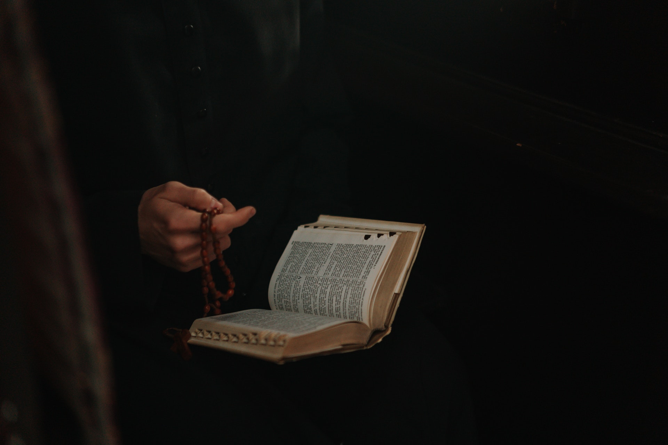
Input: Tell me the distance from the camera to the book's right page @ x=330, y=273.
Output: 622 mm.
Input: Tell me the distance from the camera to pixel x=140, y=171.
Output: 679 mm.
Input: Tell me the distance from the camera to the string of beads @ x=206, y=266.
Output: 615 mm.
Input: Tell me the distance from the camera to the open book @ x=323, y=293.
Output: 609 mm.
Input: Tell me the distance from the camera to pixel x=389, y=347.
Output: 649 mm.
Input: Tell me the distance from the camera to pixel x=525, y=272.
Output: 805 mm.
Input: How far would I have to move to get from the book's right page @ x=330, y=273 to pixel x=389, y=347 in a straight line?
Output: 102 mm.
